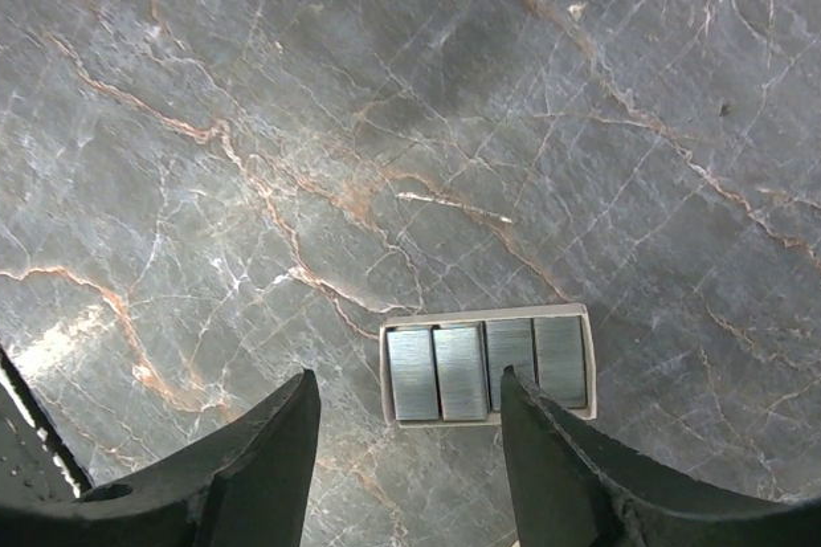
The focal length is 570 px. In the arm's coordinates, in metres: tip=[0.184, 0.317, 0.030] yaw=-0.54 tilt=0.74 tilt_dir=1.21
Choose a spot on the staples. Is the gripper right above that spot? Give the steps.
Staples: pixel (486, 367)
Going straight down, the gripper lands at: (415, 372)
Gap right in the image ≈ 0.020 m
Gap up in the image ≈ 0.002 m
Image right, in the arm's axes = (cos(yaw), sin(yaw)) = (cos(-0.54), sin(-0.54)) = (0.858, -0.514)
Image up, in the arm's axes = (-sin(yaw), cos(yaw)) = (0.514, 0.858)
Move = gap right × image right + gap up × image up = 0.020 × (0.858, -0.514) + 0.002 × (0.514, 0.858) = (0.018, -0.009) m
Target = tip + move = (0.184, 0.317) + (0.018, -0.009) = (0.202, 0.308) m
Distance to move = √(0.018² + (-0.009)²) = 0.02012 m
Lined up (within 0.02 m)? 0.02012 ≥ 0.02, so no
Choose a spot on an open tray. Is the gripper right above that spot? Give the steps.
Open tray: pixel (487, 315)
Going straight down, the gripper lands at: (415, 372)
Gap right in the image ≈ 0.021 m
Gap up in the image ≈ 0.016 m
Image right, in the arm's axes = (cos(yaw), sin(yaw)) = (cos(-0.54), sin(-0.54)) = (0.858, -0.514)
Image up, in the arm's axes = (-sin(yaw), cos(yaw)) = (0.514, 0.858)
Move = gap right × image right + gap up × image up = 0.021 × (0.858, -0.514) + 0.016 × (0.514, 0.858) = (0.026, 0.003) m
Target = tip + move = (0.184, 0.317) + (0.026, 0.003) = (0.210, 0.320) m
Distance to move = √(0.026² + 0.003²) = 0.026 m
Lined up (within 0.02 m)? 0.026 ≥ 0.02, so no
